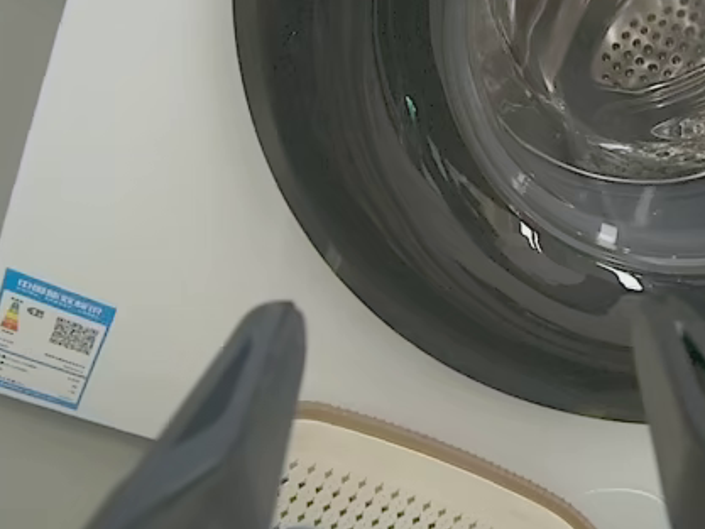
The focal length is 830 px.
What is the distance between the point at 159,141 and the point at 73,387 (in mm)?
205

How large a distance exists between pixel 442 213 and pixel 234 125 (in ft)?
0.39

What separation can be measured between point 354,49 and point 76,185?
0.598ft

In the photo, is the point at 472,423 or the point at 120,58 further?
the point at 472,423

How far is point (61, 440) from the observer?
61.1cm

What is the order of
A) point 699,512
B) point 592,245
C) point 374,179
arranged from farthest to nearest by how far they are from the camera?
1. point 592,245
2. point 374,179
3. point 699,512

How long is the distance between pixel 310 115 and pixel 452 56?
8.0 cm

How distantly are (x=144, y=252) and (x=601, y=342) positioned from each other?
26.8 centimetres

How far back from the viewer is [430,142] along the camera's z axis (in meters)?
0.43

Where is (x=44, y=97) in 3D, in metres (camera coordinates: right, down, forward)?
(-0.155, -0.086, 0.451)

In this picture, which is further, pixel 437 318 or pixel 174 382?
pixel 174 382

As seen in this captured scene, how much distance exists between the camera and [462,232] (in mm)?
448

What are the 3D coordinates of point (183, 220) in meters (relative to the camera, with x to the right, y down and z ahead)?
(-0.093, -0.025, 0.490)

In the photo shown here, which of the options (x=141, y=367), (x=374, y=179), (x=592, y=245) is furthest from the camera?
(x=141, y=367)

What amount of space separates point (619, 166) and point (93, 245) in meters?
0.31

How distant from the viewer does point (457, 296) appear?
46.9cm

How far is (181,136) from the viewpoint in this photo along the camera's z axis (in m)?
0.45

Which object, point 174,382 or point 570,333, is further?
point 174,382

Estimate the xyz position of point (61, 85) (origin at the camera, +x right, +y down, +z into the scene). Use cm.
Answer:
(-14.5, -9.1, 44.4)

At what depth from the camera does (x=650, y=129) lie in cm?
48.1

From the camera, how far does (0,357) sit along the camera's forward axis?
0.57 m

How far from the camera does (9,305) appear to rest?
1.780 ft

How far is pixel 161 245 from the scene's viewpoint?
1.650ft
